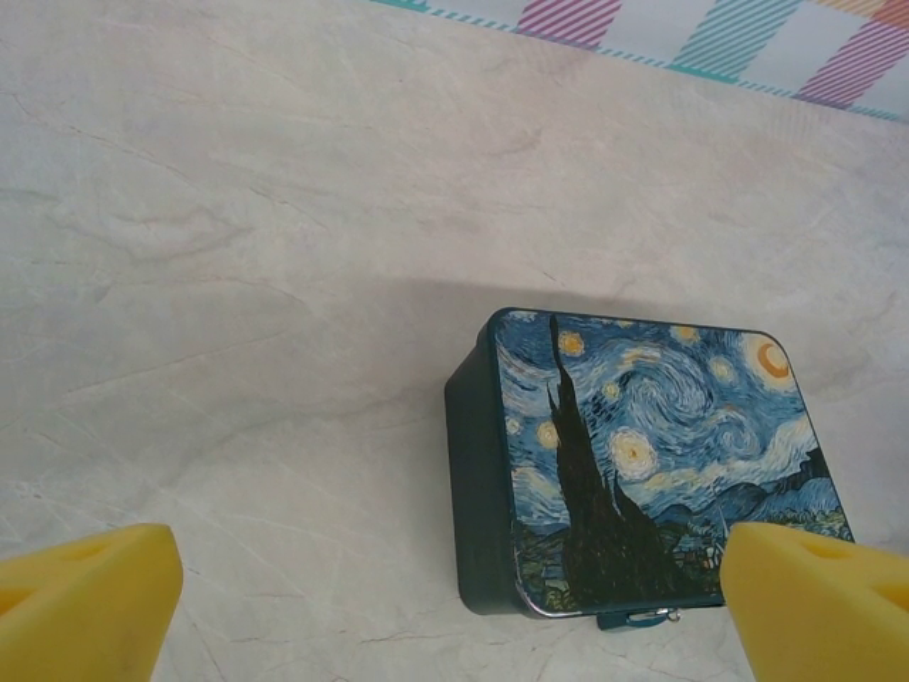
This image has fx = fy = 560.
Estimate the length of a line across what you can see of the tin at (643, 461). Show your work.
Physical size ~ 18.3 cm
Edge pixels: (450, 476), (818, 449)
Size in the image = sqrt((818 - 450)**2 + (476 - 449)**2) = 369 px
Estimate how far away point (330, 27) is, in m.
0.416
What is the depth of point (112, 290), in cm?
27.8
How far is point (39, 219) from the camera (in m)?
0.283
